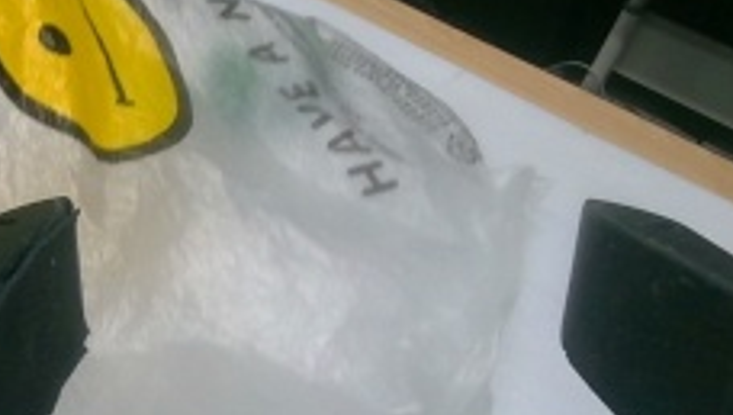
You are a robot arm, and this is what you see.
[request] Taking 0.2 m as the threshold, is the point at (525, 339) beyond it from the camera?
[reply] yes
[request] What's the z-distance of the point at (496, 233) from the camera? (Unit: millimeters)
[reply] 298 mm
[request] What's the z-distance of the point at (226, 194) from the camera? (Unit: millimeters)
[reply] 272 mm
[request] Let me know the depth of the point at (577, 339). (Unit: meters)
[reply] 0.102 m
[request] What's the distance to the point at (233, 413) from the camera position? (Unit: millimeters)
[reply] 203 mm
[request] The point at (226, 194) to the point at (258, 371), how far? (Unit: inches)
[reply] 3.2 in
